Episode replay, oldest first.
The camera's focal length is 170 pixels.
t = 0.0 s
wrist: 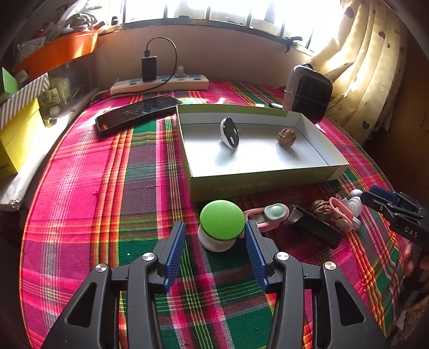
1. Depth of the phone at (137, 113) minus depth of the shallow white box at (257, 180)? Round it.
8cm
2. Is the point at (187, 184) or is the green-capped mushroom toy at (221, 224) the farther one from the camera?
the point at (187, 184)
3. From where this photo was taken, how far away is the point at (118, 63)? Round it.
37cm
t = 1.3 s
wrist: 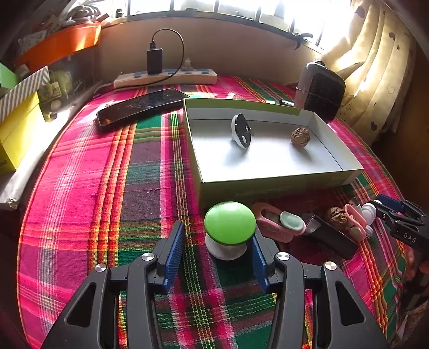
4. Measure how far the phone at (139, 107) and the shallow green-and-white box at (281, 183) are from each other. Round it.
23cm
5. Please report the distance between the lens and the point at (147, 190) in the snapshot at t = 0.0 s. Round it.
16cm
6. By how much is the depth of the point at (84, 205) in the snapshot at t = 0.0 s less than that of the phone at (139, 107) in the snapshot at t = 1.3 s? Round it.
9cm
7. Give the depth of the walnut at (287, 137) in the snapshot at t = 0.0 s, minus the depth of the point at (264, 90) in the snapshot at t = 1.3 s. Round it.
-17cm
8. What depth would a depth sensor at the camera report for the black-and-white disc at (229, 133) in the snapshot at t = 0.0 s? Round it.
20cm
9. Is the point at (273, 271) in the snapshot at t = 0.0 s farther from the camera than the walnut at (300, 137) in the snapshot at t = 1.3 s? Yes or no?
no
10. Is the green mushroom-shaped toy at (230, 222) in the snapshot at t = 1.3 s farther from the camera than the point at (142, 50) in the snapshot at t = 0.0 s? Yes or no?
no
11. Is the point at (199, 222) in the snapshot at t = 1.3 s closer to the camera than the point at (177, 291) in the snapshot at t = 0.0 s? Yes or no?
no
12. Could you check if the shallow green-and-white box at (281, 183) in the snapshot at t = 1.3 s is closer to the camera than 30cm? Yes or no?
yes
